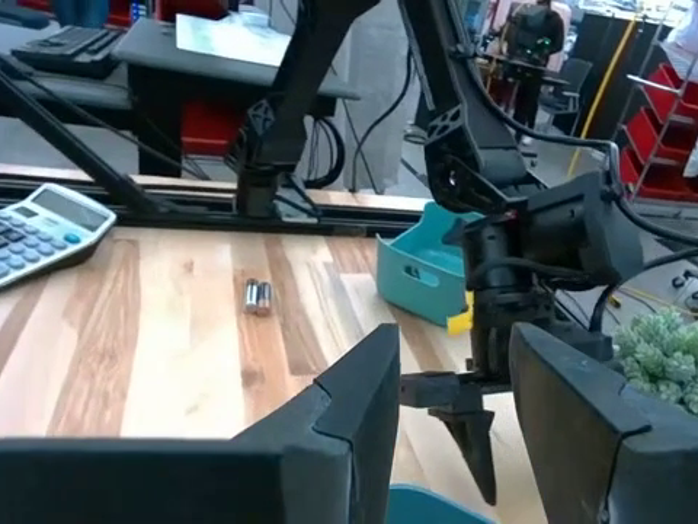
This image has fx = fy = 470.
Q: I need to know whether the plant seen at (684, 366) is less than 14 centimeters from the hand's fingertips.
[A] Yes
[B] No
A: [B]
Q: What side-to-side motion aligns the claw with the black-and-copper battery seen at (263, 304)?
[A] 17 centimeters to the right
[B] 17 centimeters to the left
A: [B]
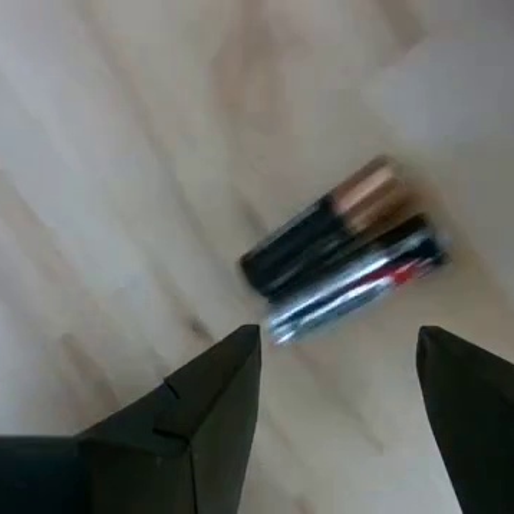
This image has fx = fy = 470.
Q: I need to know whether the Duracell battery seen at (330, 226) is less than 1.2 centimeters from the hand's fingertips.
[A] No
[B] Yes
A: [A]
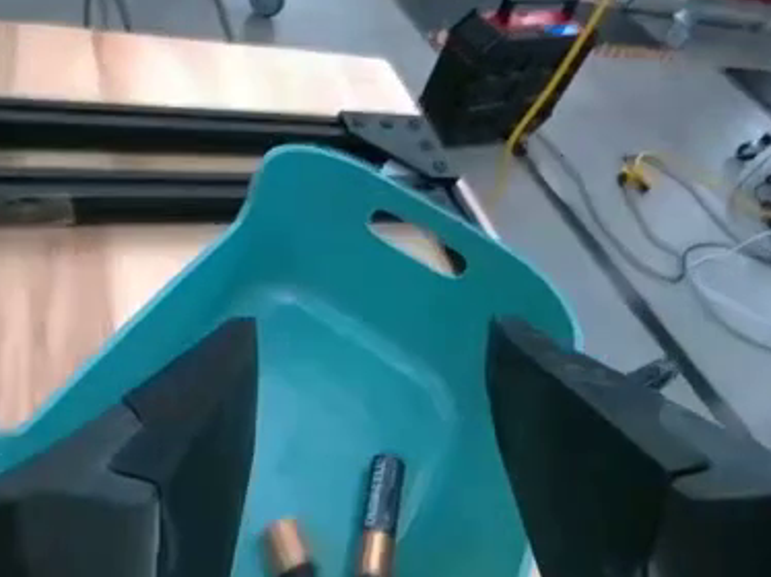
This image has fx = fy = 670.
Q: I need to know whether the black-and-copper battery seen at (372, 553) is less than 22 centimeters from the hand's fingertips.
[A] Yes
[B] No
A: [A]
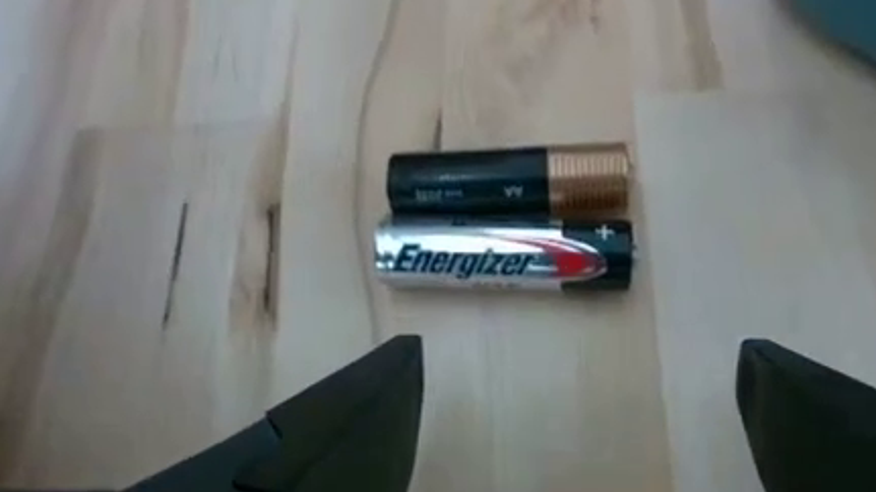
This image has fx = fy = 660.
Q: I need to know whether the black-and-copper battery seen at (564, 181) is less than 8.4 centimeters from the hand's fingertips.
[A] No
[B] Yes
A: [B]
